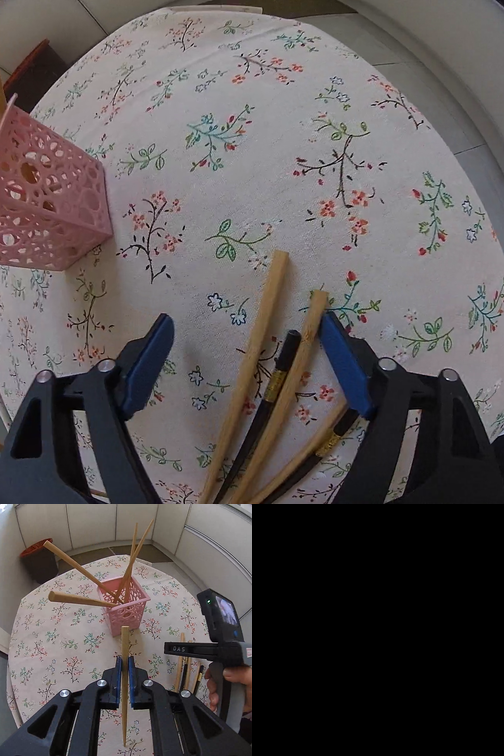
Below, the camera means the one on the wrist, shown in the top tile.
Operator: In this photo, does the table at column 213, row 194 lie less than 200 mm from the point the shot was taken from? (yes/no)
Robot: Yes.
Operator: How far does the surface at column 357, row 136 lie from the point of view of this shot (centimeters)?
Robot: 12.5
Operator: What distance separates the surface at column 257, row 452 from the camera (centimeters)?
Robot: 10.7
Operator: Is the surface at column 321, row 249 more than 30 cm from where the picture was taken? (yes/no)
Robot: No.
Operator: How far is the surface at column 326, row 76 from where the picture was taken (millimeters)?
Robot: 134
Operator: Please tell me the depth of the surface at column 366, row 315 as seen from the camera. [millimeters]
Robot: 113
